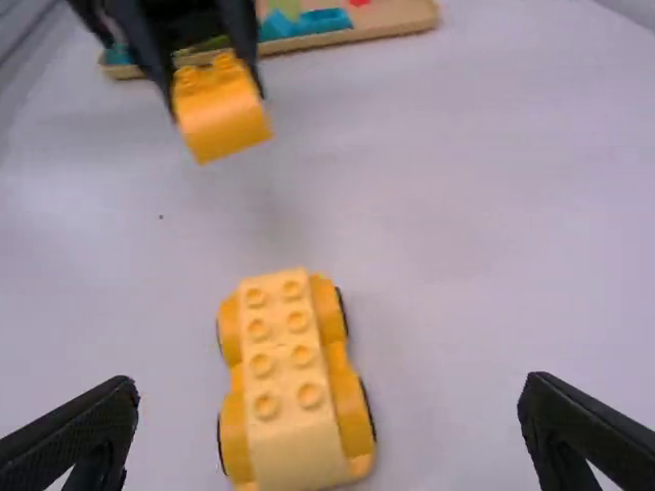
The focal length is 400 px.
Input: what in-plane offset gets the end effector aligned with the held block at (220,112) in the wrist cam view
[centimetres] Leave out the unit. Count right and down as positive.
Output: [-4.2, -5.4]
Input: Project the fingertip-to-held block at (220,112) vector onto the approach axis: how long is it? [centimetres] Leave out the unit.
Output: 8.9
